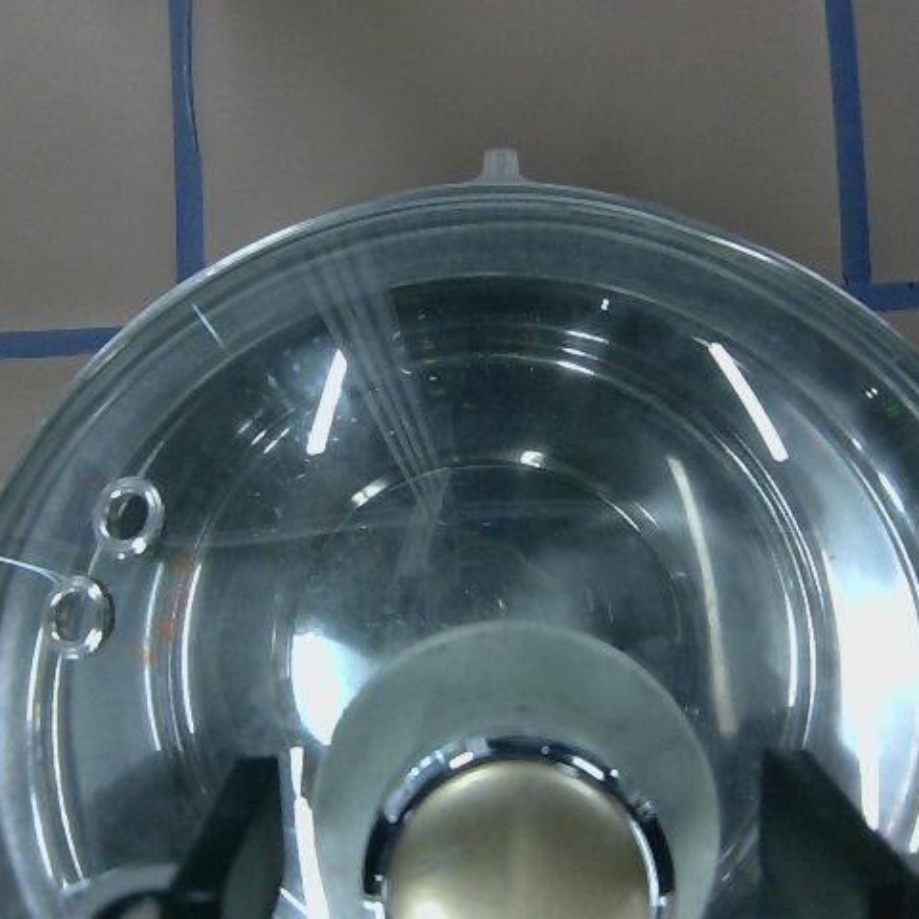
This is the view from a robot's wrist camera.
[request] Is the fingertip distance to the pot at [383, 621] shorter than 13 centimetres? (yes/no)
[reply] yes
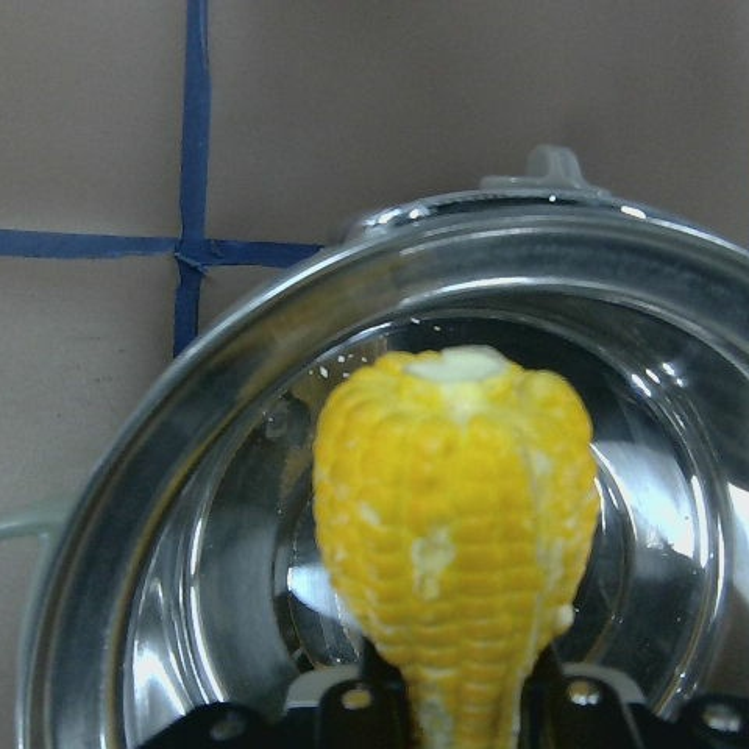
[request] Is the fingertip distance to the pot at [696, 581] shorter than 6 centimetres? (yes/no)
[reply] no
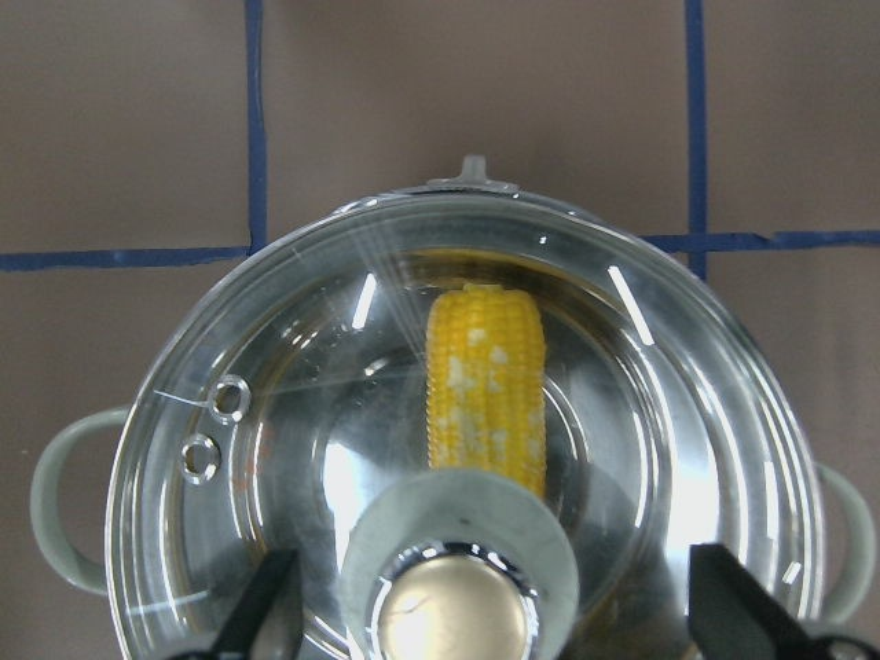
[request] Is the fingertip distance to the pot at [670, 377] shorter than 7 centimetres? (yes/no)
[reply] no
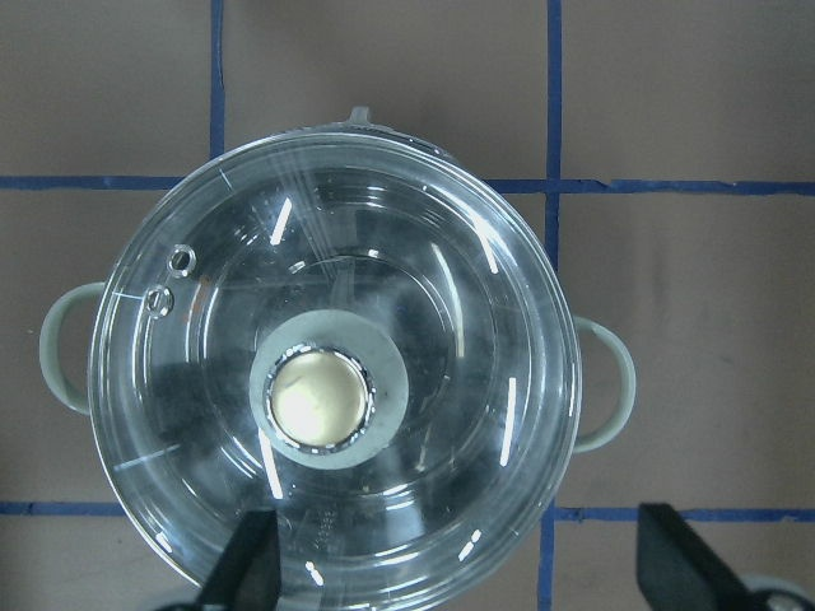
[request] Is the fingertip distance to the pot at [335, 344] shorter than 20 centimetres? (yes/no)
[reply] yes
